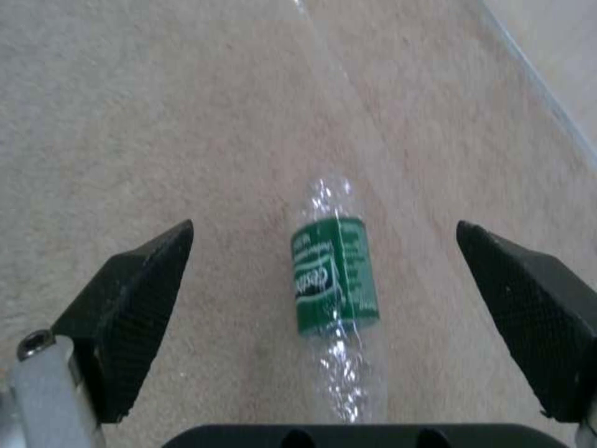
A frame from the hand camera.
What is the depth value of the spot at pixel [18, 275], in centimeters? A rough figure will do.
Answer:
17
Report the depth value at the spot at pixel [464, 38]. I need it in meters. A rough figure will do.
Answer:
0.47
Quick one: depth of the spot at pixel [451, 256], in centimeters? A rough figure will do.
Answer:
29
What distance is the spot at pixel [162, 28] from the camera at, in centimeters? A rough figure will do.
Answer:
27
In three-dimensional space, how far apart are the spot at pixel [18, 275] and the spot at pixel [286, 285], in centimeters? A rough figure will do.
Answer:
16
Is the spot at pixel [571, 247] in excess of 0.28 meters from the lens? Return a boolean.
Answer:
true
